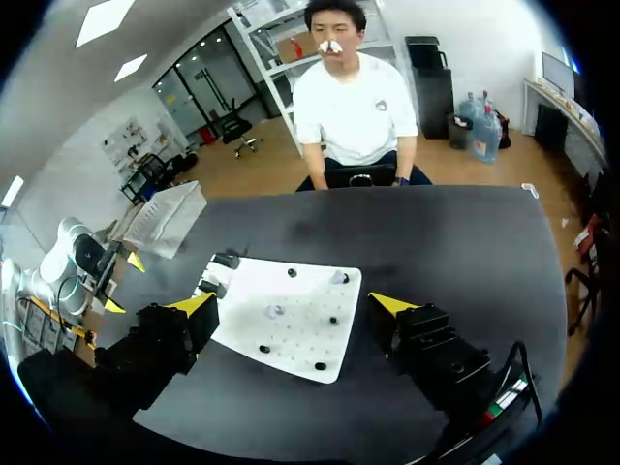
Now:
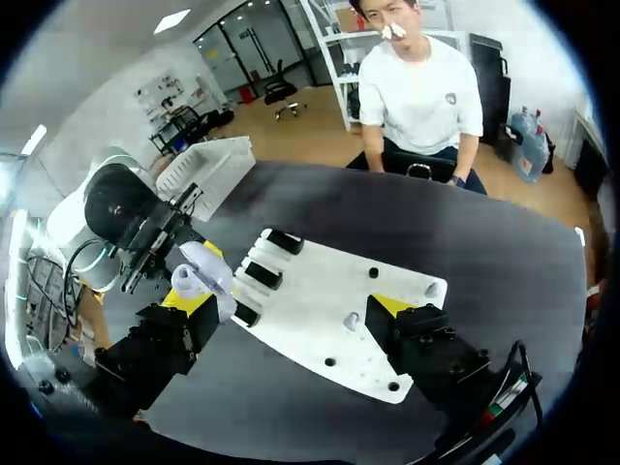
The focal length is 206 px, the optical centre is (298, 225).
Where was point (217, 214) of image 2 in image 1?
[179, 250]
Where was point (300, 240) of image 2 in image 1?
[235, 257]
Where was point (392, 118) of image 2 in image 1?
[329, 136]
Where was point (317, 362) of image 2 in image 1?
[257, 352]
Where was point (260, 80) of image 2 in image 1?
[218, 120]
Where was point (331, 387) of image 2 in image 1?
[273, 372]
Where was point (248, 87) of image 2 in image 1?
[208, 128]
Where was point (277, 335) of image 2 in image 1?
[227, 335]
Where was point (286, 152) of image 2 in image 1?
[248, 188]
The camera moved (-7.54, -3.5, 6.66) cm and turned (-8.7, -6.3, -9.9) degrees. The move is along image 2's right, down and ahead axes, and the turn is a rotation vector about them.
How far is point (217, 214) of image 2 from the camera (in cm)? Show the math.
Match in image 1: (179, 250)
Lens distortion: too large to triangulate
Depth ≈ 45.0 cm
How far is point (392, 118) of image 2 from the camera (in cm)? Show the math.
Match in image 1: (329, 136)
Lens distortion: too large to triangulate
Depth ≈ 66.9 cm
